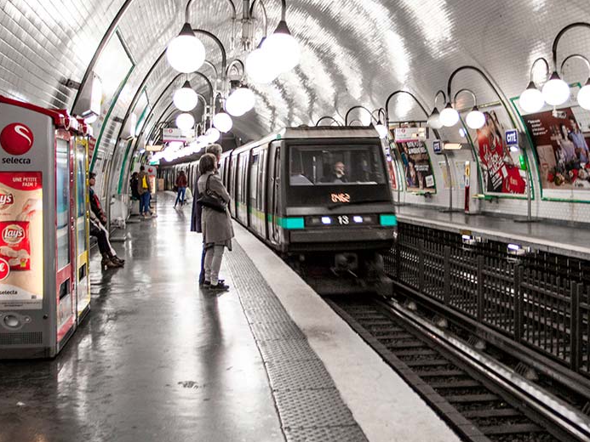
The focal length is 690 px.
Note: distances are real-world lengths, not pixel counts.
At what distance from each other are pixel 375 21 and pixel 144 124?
11.3 metres

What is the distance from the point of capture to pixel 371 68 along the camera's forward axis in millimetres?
21990

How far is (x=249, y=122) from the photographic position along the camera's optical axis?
156 ft

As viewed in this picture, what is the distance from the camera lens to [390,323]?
10.7 metres

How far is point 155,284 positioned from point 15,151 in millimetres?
4676

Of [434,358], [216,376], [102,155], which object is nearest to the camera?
[216,376]

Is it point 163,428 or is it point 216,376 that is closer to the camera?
point 163,428

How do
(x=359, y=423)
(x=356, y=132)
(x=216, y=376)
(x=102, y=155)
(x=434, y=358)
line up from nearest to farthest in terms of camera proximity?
(x=359, y=423) < (x=216, y=376) < (x=434, y=358) < (x=356, y=132) < (x=102, y=155)

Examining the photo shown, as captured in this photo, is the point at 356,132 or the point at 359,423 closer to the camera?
the point at 359,423

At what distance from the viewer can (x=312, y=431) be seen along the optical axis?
420cm

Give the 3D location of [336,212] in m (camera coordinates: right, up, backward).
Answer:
(0.73, 0.14, -12.01)

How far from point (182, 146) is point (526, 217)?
20.1 metres

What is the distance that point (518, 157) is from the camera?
57.9ft

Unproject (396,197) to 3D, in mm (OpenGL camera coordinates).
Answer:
(4351, 1006, -29419)

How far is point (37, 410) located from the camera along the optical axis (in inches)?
189

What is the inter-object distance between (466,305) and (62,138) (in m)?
6.20

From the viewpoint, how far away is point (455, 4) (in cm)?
1431

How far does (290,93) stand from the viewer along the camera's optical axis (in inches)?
1254

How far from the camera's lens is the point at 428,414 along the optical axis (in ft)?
14.1

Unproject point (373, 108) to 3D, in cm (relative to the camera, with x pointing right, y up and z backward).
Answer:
(299, 430, -2606)

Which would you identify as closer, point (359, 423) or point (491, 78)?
point (359, 423)

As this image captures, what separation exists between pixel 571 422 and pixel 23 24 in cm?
629

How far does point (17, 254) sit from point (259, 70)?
2.54 meters
